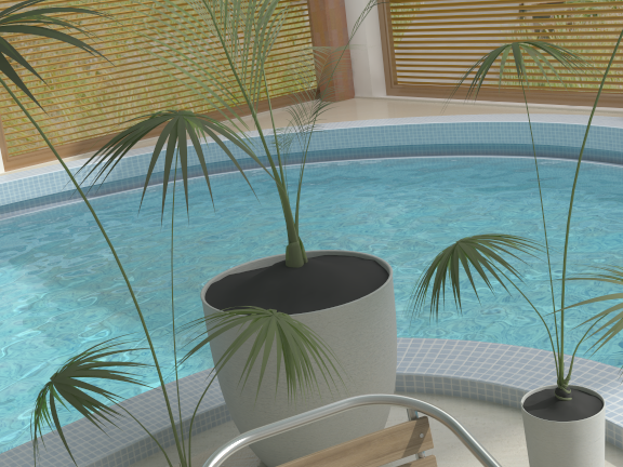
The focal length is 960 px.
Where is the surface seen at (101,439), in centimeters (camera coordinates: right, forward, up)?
(-78, 359, -76)

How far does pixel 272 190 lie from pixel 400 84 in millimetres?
3417

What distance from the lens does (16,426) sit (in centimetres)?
457

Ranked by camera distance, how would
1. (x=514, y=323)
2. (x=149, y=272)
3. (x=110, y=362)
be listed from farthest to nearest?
(x=149, y=272) → (x=514, y=323) → (x=110, y=362)

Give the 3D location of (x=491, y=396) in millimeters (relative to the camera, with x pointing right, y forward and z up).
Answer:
(680, 3660, -613)

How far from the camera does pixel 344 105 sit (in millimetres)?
11174

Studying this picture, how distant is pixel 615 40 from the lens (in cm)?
911

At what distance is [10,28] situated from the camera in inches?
79.5

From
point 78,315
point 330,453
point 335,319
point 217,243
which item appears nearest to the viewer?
point 330,453

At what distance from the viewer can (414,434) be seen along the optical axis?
2.17 metres

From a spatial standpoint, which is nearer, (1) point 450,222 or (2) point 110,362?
(2) point 110,362

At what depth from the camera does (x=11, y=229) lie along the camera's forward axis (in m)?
8.33

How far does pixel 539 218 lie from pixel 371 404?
482 cm

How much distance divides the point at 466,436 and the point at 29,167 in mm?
8212

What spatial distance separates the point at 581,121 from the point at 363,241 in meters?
2.63

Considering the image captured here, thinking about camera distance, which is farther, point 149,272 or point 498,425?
point 149,272

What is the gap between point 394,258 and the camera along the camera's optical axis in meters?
6.29

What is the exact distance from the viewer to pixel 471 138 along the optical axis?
8850 millimetres

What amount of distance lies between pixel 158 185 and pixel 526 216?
3.94 metres

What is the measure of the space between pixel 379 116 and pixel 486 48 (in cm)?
145

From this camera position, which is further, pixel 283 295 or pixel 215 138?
pixel 283 295

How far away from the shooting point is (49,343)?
5570 mm

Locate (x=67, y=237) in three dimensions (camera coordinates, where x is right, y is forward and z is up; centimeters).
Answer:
(-199, 785, -3)
